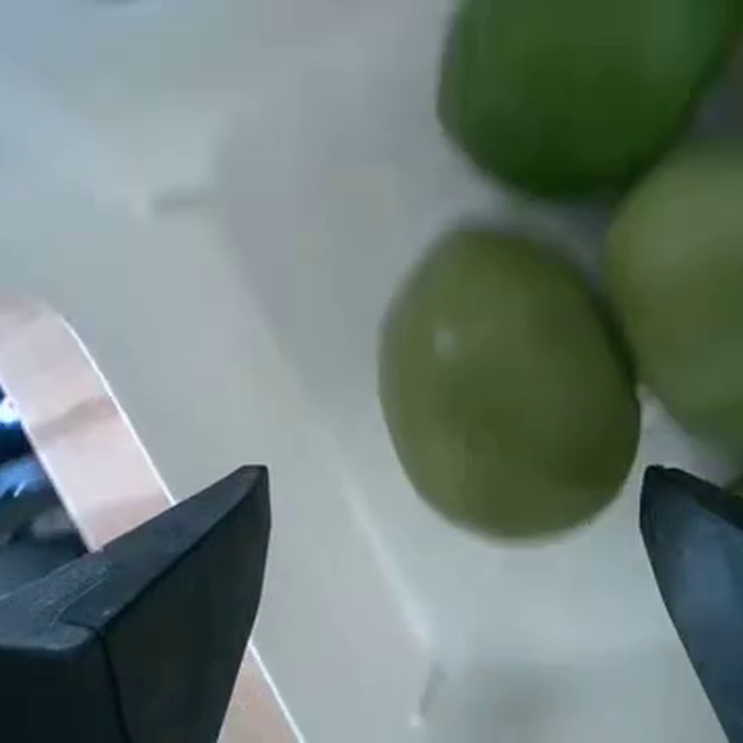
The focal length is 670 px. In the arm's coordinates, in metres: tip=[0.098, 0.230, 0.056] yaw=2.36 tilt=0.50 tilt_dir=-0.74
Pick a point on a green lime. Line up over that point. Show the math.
Green lime: at (506, 382)
Where the gripper would land: (490, 460)
Offset right in the image ≈ 0.001 m
Offset up in the image ≈ 0.014 m
Image right, in the arm's axes = (cos(yaw), sin(yaw)) = (cos(2.36), sin(2.36)) = (-0.710, 0.704)
Image up, in the arm's axes = (-sin(yaw), cos(yaw)) = (-0.704, -0.710)
Move = offset right × image right + offset up × image up = 0.001 × (-0.710, 0.704) + 0.014 × (-0.704, -0.710) = (-0.011, -0.009) m
New position = tip + move = (0.098, 0.230) + (-0.011, -0.009) = (0.087, 0.221) m
Distance to move = √((-0.011)² + (-0.009)²) = 0.014 m
Lined up before the move (within 0.02 m)? 0.014 < 0.02, so yes
